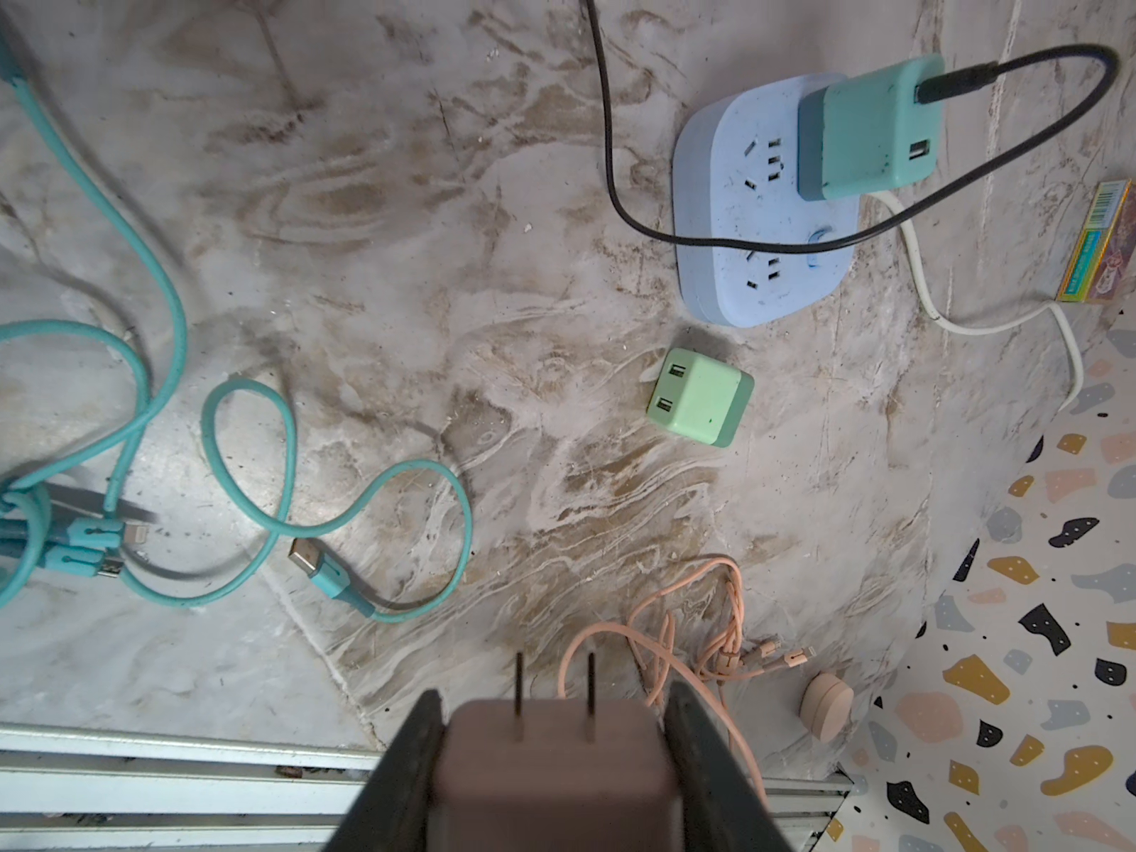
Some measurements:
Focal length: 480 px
the green adapter located at <699, 399>, width
Something like 5.0 cm.

What's the depth to the teal adapter located at <866, 133>?
I'd estimate 19.0 cm.

checking depth order, the blue power strip or the green adapter located at <699, 399> nearer the camera?
The blue power strip.

